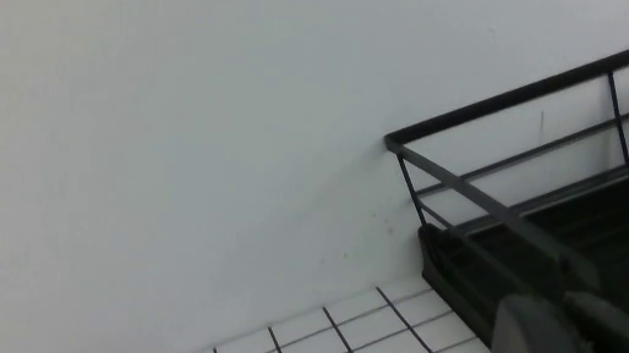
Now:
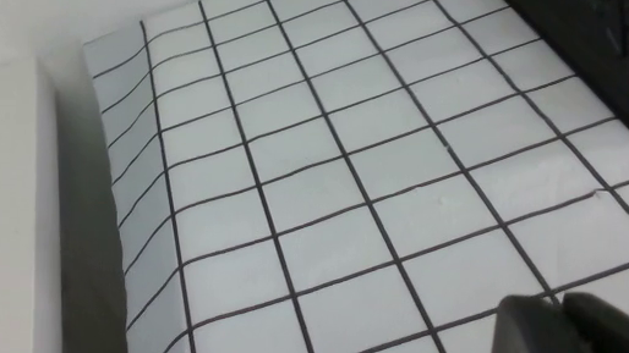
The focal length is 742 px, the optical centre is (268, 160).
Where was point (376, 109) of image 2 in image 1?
out of view
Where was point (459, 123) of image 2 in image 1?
out of view
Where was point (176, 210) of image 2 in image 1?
out of view
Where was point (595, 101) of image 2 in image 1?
out of view
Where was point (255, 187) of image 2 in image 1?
out of view
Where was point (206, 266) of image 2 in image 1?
out of view
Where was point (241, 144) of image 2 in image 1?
out of view
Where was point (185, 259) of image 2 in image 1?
out of view
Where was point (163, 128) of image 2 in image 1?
out of view
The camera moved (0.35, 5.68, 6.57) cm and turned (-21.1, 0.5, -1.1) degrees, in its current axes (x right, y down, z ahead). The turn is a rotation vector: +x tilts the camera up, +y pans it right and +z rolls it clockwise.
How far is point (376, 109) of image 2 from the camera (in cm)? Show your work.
Match in image 1: out of view, so can't triangulate
Depth by eye ~ 52.0 cm
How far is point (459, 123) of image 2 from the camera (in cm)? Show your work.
Match in image 1: out of view, so can't triangulate
Depth by eye ~ 48.6 cm
